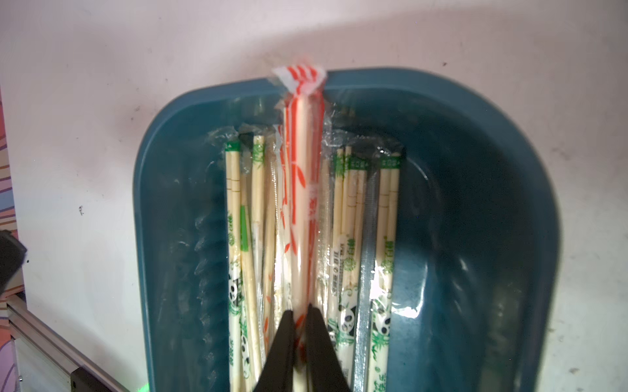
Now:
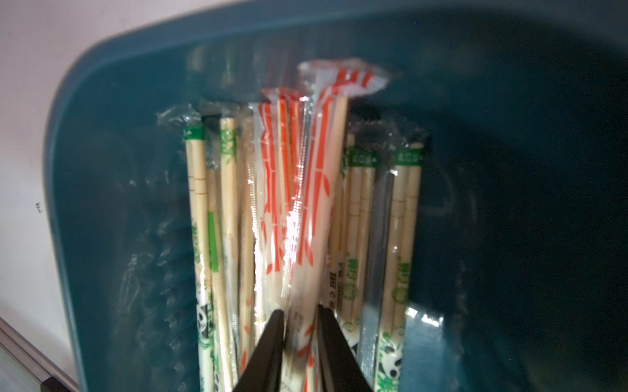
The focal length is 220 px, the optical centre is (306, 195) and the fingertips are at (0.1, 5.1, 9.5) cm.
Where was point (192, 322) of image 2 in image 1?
[220, 299]
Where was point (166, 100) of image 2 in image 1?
[217, 123]
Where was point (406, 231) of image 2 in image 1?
[390, 217]
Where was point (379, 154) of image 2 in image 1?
[370, 160]
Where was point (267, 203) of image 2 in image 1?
[284, 197]
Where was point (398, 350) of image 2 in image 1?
[387, 311]
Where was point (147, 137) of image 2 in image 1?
[195, 150]
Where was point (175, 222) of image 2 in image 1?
[210, 217]
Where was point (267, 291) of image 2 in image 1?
[284, 267]
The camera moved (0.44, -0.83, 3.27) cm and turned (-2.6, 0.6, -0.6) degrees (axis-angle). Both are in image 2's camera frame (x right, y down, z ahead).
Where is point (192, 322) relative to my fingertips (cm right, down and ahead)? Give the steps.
Same point in image 1: (220, 299)
Lens distortion: small
Without the rotation = (220, 299) rotated by (2.6, -0.6, 0.6) degrees = (218, 287)
Shift in y = 287 - 322 = -35 px
Pixels from centre = 287 - 195 = 92 px
Depth = (focal length · move down - pixels from centre · move ahead) / shift = (220 · (-0.83) - 92 · 3.27) / (-35) = (-182.6 - 300.84) / (-35) = -483.44 / (-35) = 13.8 cm
Right of the camera ≈ -7.1 cm
Down from the camera ≈ 7.4 cm
From the fingertips = (right, down, depth) - fingertips = (-7.1, 7.4, 13.8) - (0.1, 5.1, 9.5) = (-7.2, 2.3, 4.3) cm
Between the fingers? no
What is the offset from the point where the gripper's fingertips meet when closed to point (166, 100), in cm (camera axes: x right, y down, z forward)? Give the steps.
Same point in image 1: (217, 123)
Lens distortion: small
Without the rotation = (217, 123) rotated by (2.6, -0.6, 0.6) degrees = (214, 110)
Shift in x = 214 - 166 = 48 px
Pixels from centre = 214 - 306 = -92 px
Depth = (focal length · move right - pixels from centre · move ahead) / shift = (220 · 0.44 - (-92) · 3.27) / 48 = (96.8 - (-300.84)) / 48 = 397.64 / 48 = 8.3 cm
Right of the camera ≈ -5.2 cm
Down from the camera ≈ -3.4 cm
From the fingertips = (right, down, depth) - fingertips = (-5.2, -3.4, 8.3) - (0.1, 5.1, 9.5) = (-5.3, -8.5, -1.2) cm
Between the fingers? no
